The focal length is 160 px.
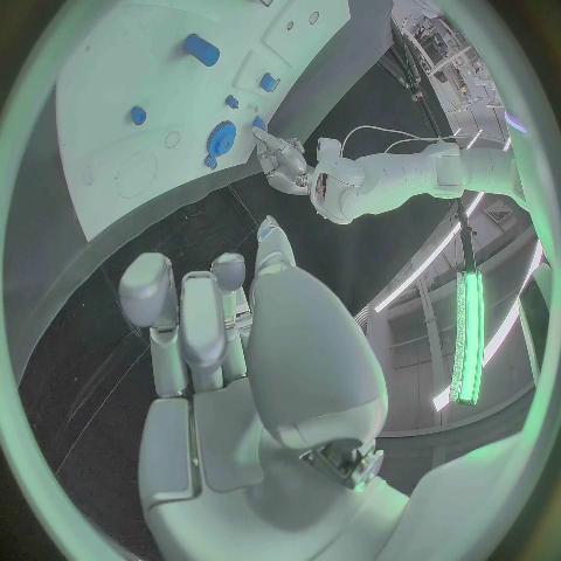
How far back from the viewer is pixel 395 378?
86.11 inches

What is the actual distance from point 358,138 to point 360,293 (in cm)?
94.9

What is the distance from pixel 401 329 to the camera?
226.2 cm

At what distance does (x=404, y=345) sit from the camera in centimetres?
218.4

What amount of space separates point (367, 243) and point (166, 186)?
3.882ft

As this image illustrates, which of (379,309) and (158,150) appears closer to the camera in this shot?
(158,150)

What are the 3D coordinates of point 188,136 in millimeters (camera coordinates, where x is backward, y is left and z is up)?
(-176, 128, 171)

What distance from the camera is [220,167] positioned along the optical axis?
32.0cm

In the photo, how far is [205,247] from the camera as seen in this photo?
81.1 centimetres

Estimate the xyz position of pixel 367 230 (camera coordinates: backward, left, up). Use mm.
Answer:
(-987, -651, 280)

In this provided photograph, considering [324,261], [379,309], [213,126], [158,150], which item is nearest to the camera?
[158,150]

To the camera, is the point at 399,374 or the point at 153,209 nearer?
the point at 153,209

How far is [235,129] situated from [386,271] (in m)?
1.300

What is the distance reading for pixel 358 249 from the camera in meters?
1.058

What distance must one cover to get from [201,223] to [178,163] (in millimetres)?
667

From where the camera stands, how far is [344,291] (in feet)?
4.034

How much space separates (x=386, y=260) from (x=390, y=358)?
215.3 cm

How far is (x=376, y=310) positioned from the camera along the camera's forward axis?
2.130m

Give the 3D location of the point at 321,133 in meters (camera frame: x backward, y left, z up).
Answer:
(-0.611, -0.222, 0.558)

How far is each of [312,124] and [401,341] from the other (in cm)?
303.8

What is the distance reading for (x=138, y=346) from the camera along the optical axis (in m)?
0.501

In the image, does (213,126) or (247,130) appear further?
(247,130)

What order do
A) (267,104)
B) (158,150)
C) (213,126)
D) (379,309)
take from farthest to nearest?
(379,309)
(267,104)
(213,126)
(158,150)
